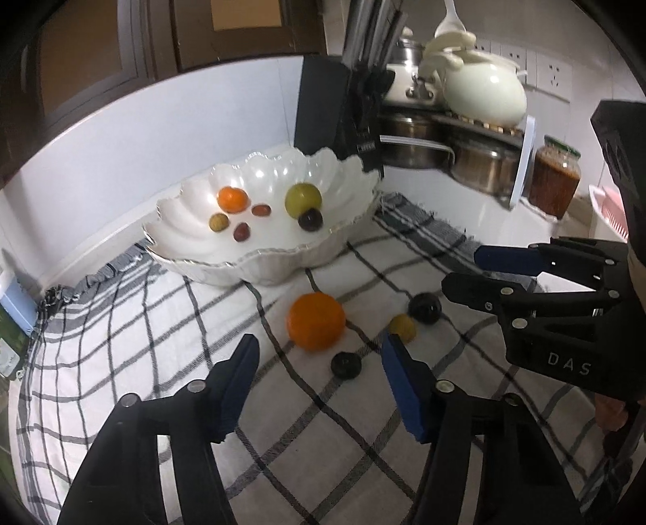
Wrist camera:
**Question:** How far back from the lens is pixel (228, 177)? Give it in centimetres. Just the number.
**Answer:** 36.3

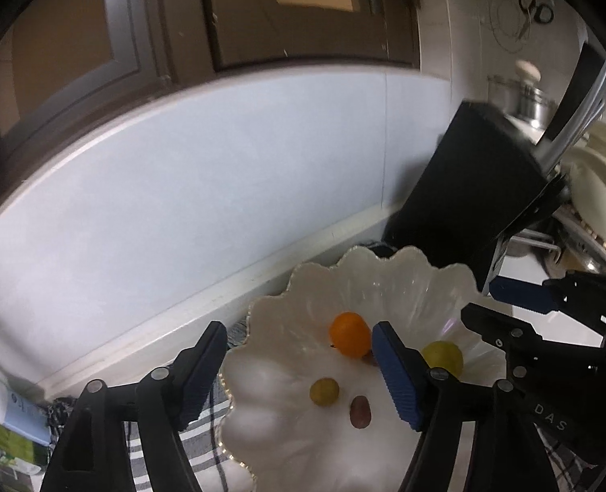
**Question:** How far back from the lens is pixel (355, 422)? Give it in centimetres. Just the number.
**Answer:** 17.5

